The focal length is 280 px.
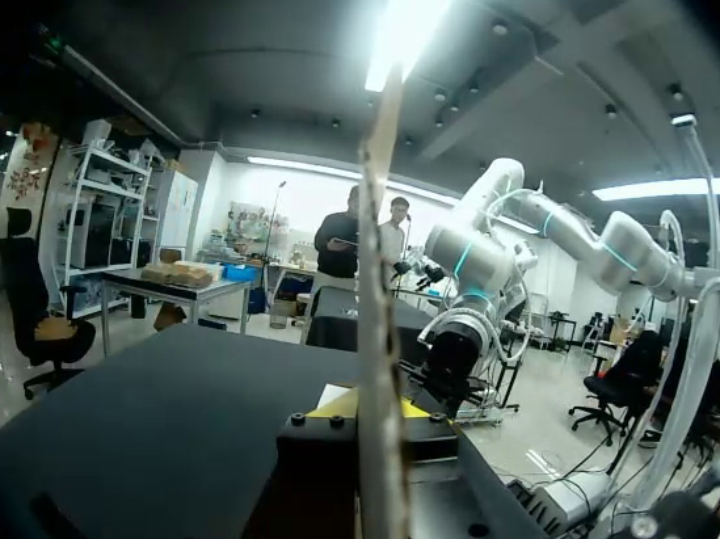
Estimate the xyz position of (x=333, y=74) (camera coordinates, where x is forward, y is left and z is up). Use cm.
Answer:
(284.4, 34.2, 248.5)

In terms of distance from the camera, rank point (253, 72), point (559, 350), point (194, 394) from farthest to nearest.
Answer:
point (559, 350), point (253, 72), point (194, 394)

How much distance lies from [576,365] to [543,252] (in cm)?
232.2

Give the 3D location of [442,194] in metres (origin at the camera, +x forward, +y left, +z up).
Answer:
(4.826, -1.511, 1.402)

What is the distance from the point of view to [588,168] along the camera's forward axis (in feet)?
10.314

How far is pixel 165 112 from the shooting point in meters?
2.610

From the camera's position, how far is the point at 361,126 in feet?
13.748

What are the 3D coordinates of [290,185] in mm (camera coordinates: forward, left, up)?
(4759, 1257, 1539)

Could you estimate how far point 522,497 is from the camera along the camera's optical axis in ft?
2.346

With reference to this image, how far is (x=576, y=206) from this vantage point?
13.838 feet

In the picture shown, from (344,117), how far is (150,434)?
180.67 inches

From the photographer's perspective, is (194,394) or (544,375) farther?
(544,375)

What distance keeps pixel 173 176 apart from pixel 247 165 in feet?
5.818

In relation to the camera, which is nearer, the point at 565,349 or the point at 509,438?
the point at 509,438

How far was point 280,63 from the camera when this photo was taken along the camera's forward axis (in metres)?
2.626

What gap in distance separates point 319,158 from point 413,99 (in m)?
1.834

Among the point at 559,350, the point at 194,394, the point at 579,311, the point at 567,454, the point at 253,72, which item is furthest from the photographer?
the point at 579,311

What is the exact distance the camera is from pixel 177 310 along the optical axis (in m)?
1.752

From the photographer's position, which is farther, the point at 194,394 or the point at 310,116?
the point at 310,116

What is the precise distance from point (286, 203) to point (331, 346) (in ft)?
13.334

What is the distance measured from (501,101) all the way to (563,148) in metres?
1.736

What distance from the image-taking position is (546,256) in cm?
466.6

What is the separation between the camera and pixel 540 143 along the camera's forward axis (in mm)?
3153
